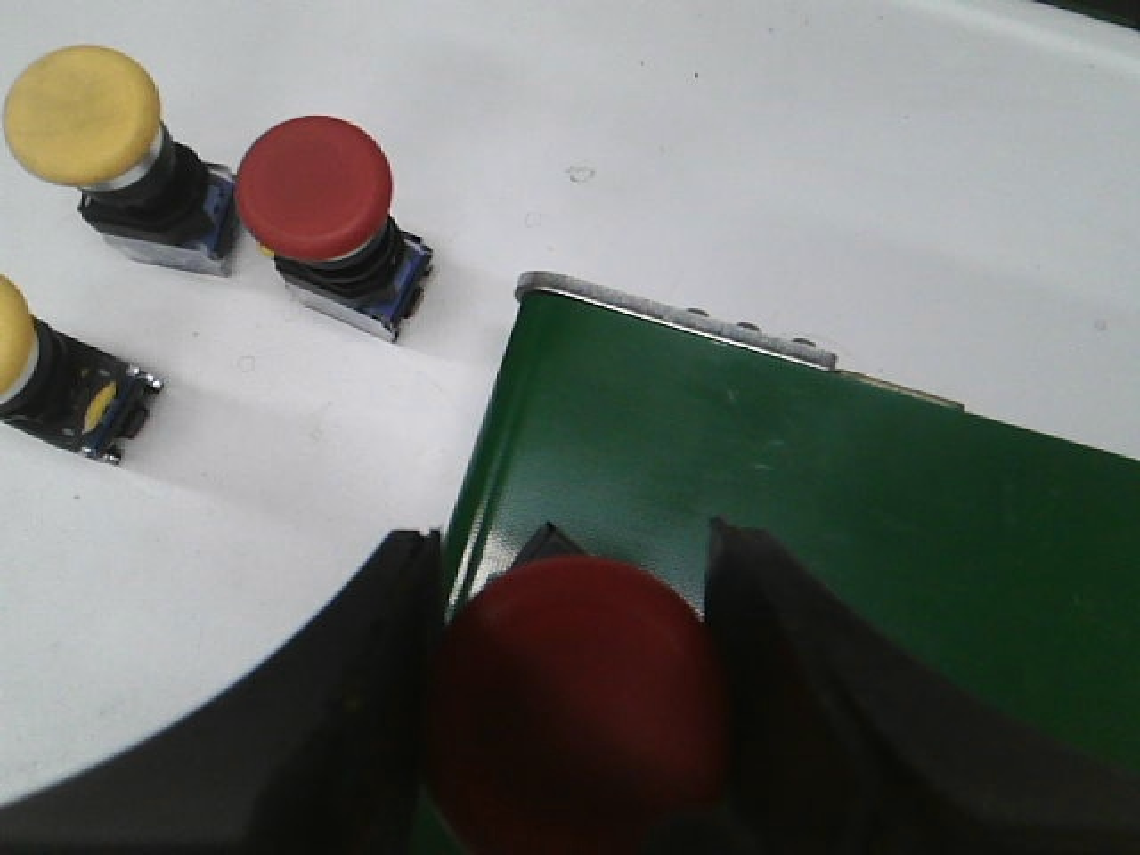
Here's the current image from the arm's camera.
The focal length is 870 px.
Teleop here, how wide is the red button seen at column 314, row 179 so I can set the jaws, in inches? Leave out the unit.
1.5

